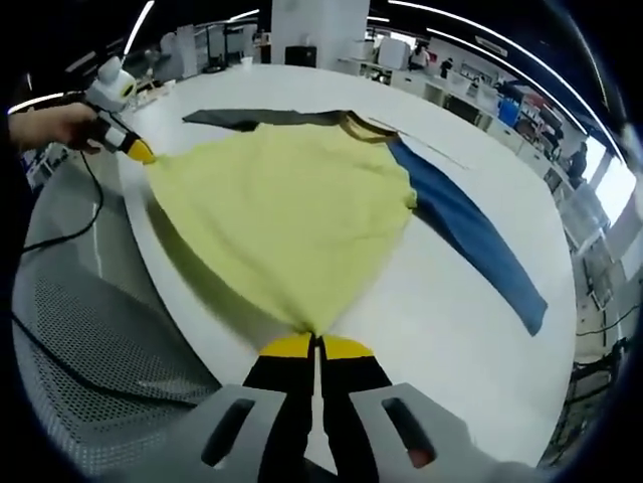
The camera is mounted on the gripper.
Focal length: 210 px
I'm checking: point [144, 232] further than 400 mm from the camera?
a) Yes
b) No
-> b) No
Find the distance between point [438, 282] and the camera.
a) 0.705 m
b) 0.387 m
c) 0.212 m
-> c) 0.212 m
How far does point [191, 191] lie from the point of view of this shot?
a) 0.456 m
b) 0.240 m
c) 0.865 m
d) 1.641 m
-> b) 0.240 m
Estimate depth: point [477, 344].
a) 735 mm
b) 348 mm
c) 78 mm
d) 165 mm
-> d) 165 mm
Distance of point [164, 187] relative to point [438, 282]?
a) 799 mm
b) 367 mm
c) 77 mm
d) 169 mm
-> b) 367 mm
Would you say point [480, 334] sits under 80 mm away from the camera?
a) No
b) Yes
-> a) No
